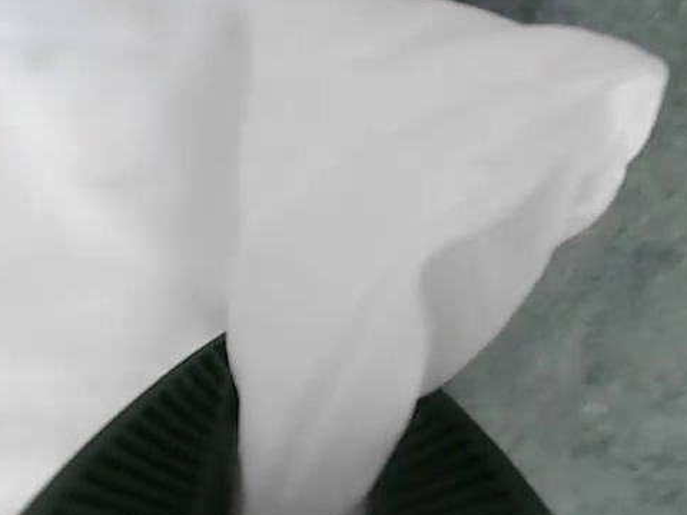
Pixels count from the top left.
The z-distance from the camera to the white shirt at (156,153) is 13.4 centimetres.
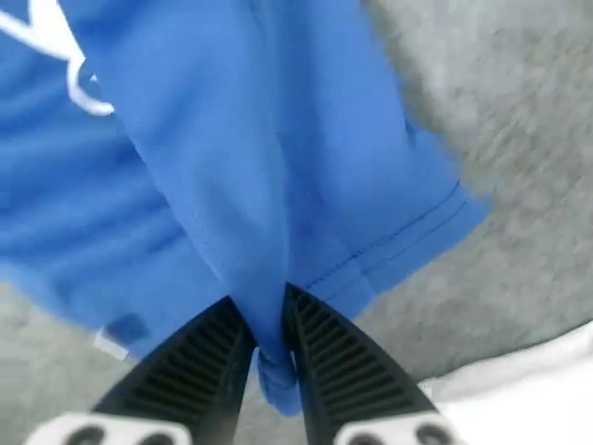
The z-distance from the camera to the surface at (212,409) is 8.6 centimetres.
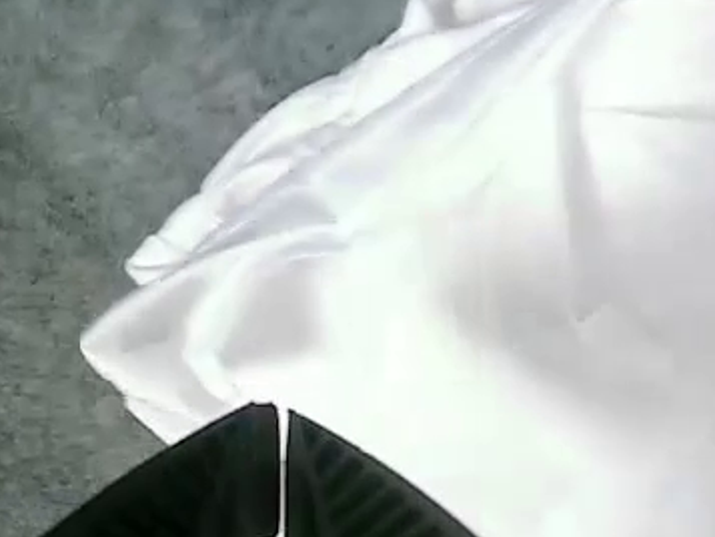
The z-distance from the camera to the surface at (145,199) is 18.8 centimetres.
